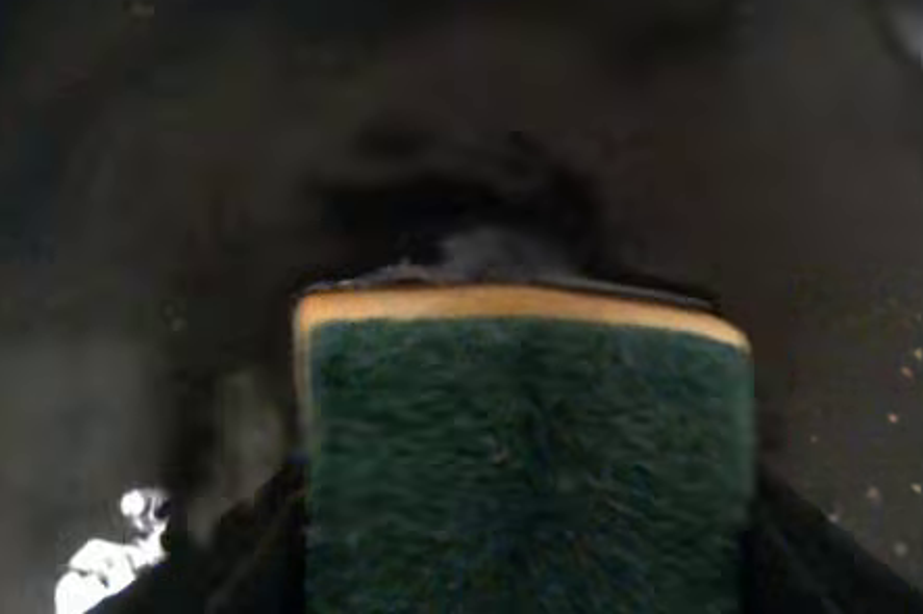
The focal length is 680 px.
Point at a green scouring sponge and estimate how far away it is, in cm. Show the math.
Location: (532, 436)
Edge pixels: (308, 458), (752, 460)
Span in pixels = sqrt((752 - 308)^2 + (460 - 458)^2) = 444 px
Actual span ≈ 5.4 cm
Depth = focal length * actual span / span in pixels = 680 * 5.4 / 444 = 8.3 cm
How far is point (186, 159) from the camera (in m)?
0.095
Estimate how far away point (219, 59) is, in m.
0.096
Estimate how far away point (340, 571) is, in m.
0.076
